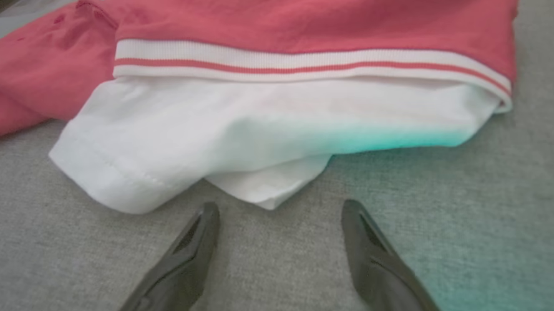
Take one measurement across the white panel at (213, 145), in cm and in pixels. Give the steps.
Real size ≈ 15.2 cm
Edge pixels: (53, 145), (455, 145)
Size in the image = 455 − 53 = 402 px
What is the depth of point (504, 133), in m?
0.11
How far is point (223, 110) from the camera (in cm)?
11.7
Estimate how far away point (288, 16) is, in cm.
13.8
